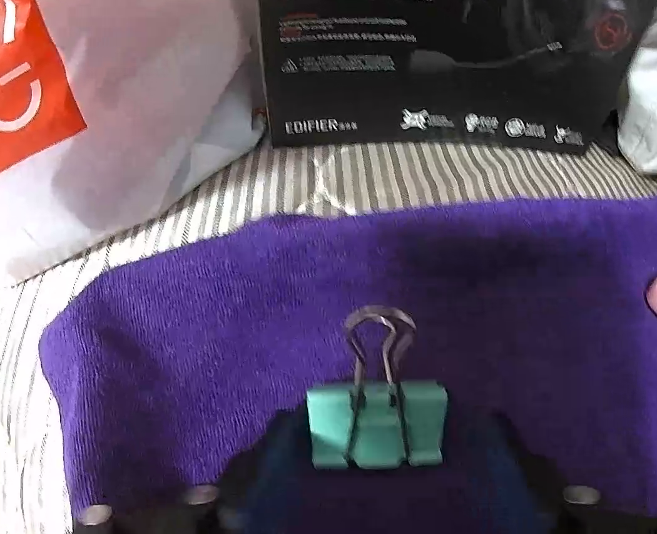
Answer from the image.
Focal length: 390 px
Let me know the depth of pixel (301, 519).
about 4.0 in
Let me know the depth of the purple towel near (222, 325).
about 5.1 in
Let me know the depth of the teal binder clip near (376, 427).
about 4.2 in
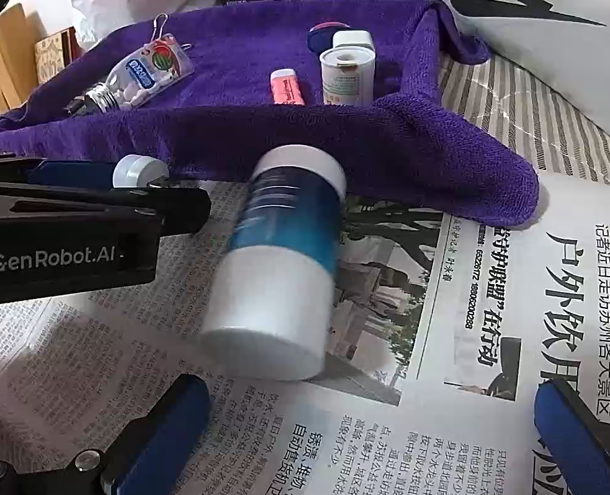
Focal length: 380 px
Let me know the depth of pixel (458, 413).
about 3.8 in
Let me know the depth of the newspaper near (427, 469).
about 3.5 in
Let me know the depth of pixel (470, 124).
about 5.0 in
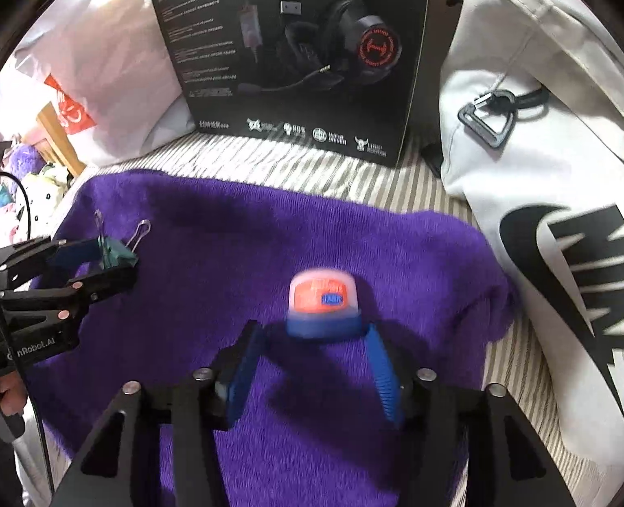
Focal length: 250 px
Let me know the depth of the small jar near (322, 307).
about 4.4 in
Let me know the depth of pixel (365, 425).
about 3.9 in
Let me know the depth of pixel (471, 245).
about 4.0 in
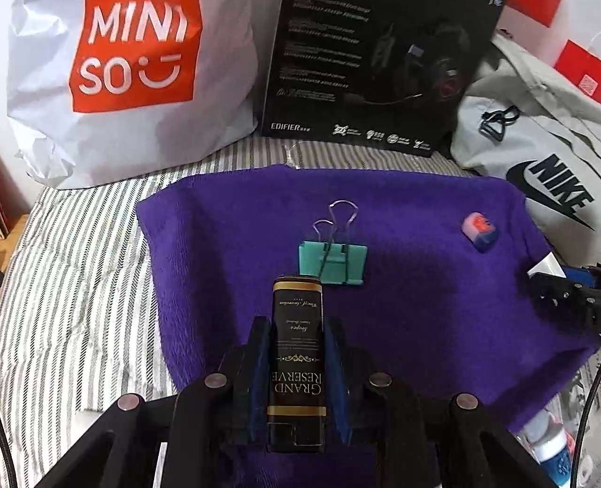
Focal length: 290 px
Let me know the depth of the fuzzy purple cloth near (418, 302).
about 7.4 in
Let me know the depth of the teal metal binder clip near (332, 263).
about 7.1 in
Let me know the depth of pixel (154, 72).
about 5.2 in
